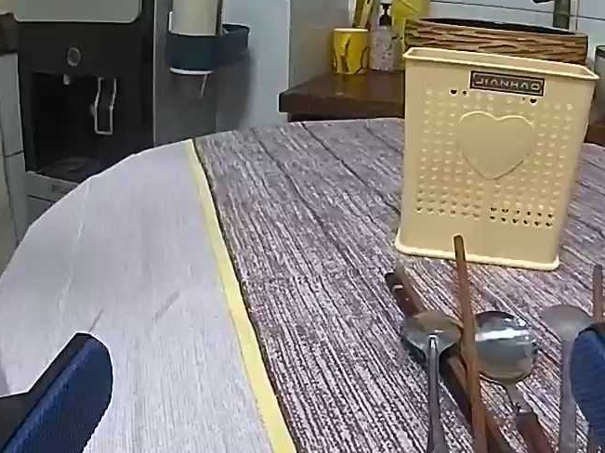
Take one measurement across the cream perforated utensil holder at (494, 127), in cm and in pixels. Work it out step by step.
True span ≈ 12.8 cm
Edge pixels: (404, 148), (576, 169)
Span in the image = √((576 − 404)² + (169 − 148)²) = 173 px
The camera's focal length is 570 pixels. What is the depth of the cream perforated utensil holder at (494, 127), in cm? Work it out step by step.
Distance from the camera = focal length × true span ÷ span in the image = 570 × 12.8 ÷ 173 = 42.2 cm
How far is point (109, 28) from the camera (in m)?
0.882
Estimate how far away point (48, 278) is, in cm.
36.1
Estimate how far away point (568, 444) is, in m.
0.239
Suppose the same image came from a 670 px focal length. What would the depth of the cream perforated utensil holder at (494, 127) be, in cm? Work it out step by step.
Distance from the camera = focal length × true span ÷ span in the image = 670 × 12.8 ÷ 173 = 49.6 cm
